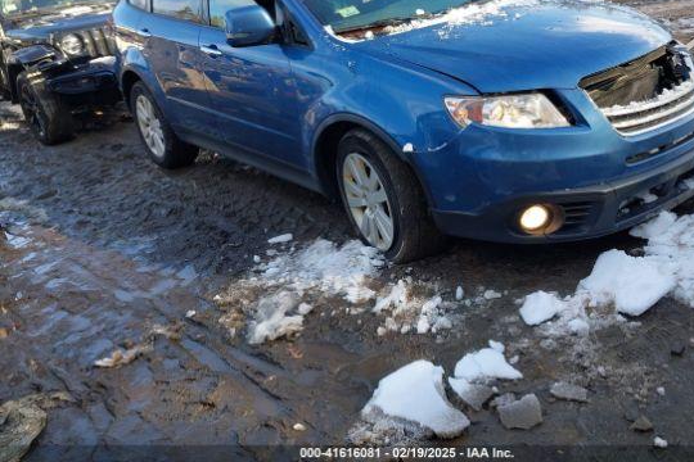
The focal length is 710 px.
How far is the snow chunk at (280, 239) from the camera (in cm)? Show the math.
Edges: (267, 242), (293, 236)
True size ≈ 16.2 cm
Size in pixels = sqrt((293 - 267)^2 + (242 - 236)^2) = 27 px
Distance = focal length * true size / size in pixels = 710 * 16.2 / 27 = 426.0 cm
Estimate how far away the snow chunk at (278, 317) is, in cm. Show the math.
Edges: (247, 326), (311, 308)
True size ≈ 32.5 cm
Size in pixels = sqrt((311 - 247)^2 + (326 - 308)^2) = 66 px
Distance = focal length * true size / size in pixels = 710 * 32.5 / 66 = 349.6 cm
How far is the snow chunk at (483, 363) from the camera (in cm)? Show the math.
Edges: (453, 376), (522, 374)
True size ≈ 27.8 cm
Size in pixels = sqrt((522 - 453)^2 + (376 - 374)^2) = 69 px
Distance = focal length * true size / size in pixels = 710 * 27.8 / 69 = 286.1 cm
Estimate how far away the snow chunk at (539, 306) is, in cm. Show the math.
Edges: (521, 317), (562, 299)
True size ≈ 20.0 cm
Size in pixels = sqrt((562 - 521)^2 + (317 - 299)^2) = 45 px
Distance = focal length * true size / size in pixels = 710 * 20.0 / 45 = 315.6 cm
